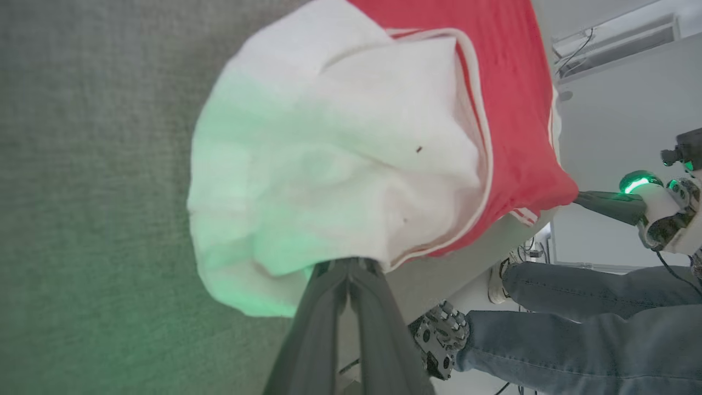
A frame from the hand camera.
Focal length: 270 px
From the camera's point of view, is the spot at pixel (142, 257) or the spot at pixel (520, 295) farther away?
the spot at pixel (520, 295)

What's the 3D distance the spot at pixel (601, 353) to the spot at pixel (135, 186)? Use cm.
about 77 centimeters

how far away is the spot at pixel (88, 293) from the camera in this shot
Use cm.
about 8 centimeters

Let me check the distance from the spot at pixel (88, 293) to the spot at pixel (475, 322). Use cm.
about 79 centimeters

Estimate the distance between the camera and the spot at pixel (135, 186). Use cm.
about 9 centimeters

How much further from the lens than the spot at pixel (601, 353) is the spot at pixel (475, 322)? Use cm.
about 19 centimeters

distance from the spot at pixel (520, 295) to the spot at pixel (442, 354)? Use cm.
about 55 centimeters

